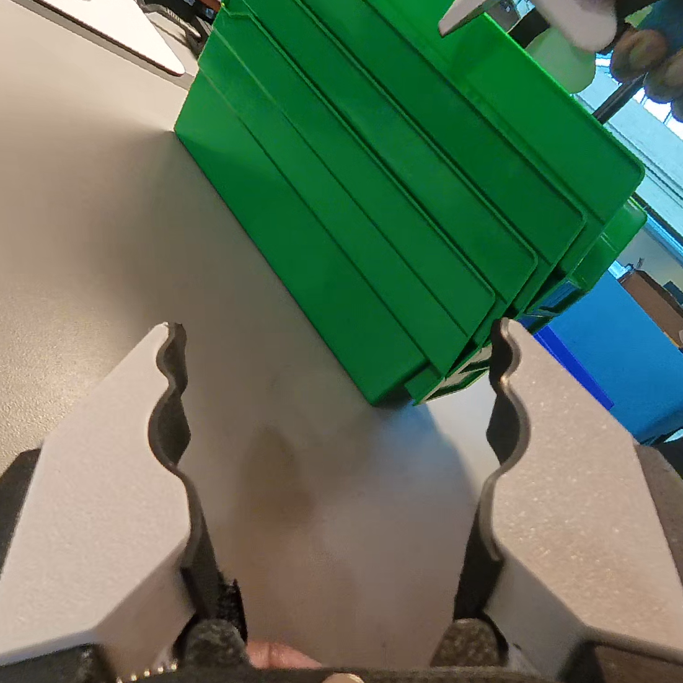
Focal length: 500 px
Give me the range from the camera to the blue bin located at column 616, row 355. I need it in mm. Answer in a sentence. The range from the camera to the blue bin located at column 616, row 355 is 901 mm.
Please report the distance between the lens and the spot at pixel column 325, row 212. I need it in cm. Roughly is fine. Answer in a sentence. The spot at pixel column 325, row 212 sits 31 cm from the camera.
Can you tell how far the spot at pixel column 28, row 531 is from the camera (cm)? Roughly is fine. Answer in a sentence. The spot at pixel column 28, row 531 lies at roughly 7 cm from the camera.
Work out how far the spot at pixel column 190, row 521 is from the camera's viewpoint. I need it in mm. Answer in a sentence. The z-distance from the camera to the spot at pixel column 190, row 521 is 73 mm.
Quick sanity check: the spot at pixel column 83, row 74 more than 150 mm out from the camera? Yes.
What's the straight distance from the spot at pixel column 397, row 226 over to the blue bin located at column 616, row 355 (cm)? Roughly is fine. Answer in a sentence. The vector from the spot at pixel column 397, row 226 to the blue bin located at column 616, row 355 has a length of 78 cm.
